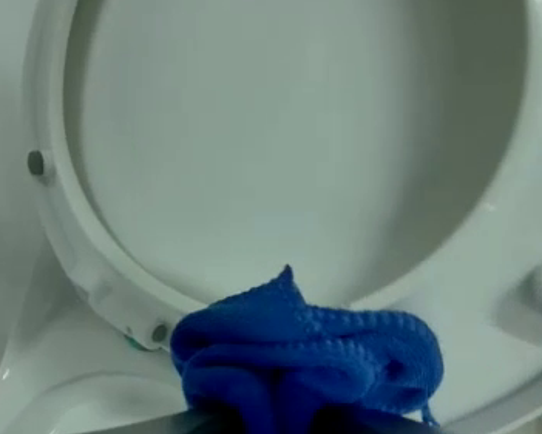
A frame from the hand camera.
Pixel column 272, row 266 — depth?
=> approximately 116 mm
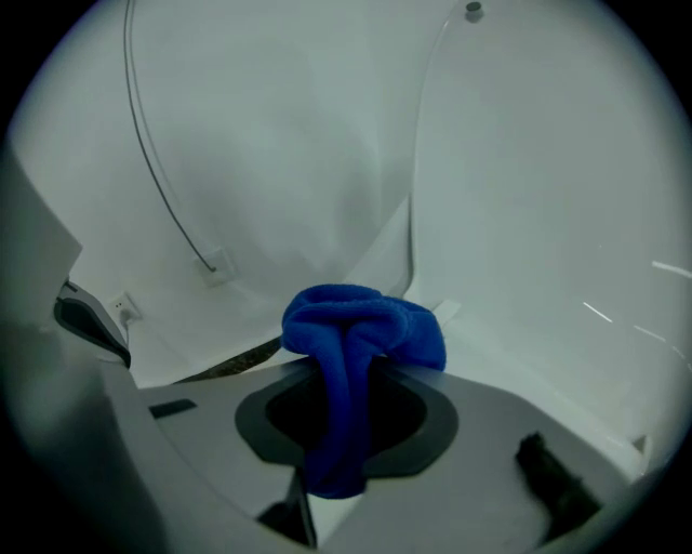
The cloth at column 362, row 330 — depth?
=> approximately 94 mm
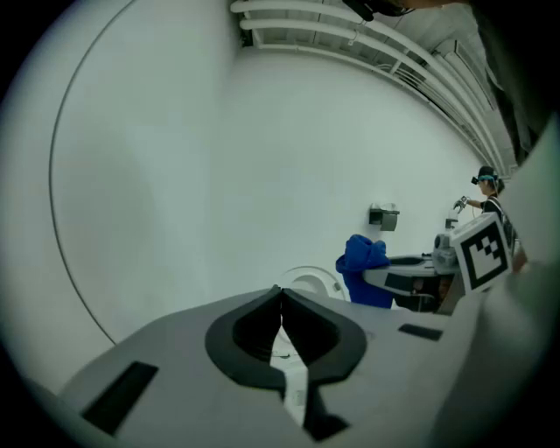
The blue cloth at column 361, row 252 — depth?
=> approximately 164 mm
